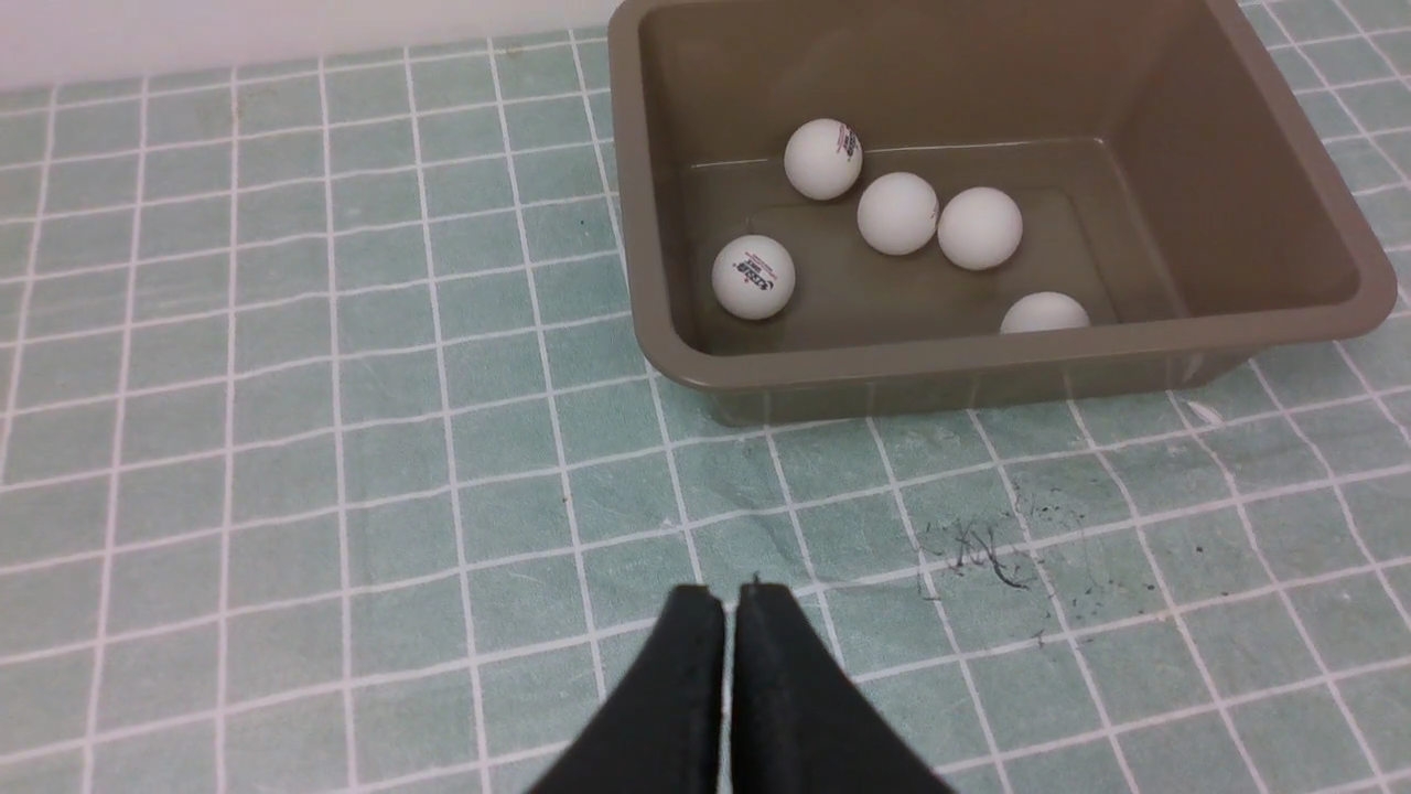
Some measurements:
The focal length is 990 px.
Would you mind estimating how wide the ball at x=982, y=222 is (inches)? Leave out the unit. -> 1.6
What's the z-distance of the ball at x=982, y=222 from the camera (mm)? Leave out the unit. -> 481
